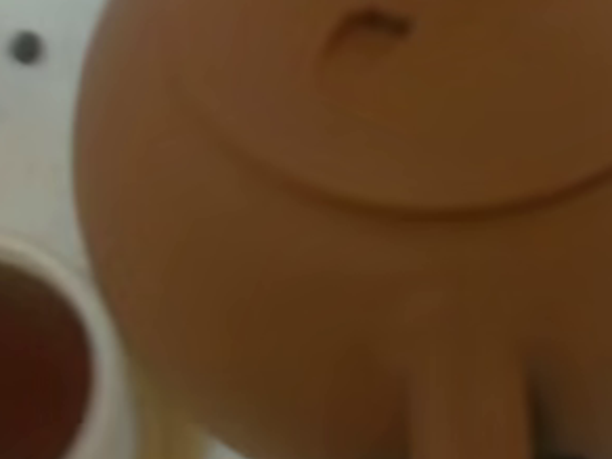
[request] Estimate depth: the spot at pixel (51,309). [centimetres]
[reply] 22.0 cm
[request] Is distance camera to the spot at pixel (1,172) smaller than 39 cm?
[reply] yes
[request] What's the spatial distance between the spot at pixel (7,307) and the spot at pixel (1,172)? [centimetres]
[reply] 5.0 cm
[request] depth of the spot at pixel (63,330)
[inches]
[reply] 8.6 in
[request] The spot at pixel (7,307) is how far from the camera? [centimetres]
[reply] 22.5 cm
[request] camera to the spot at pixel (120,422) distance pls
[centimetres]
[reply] 20.6 cm
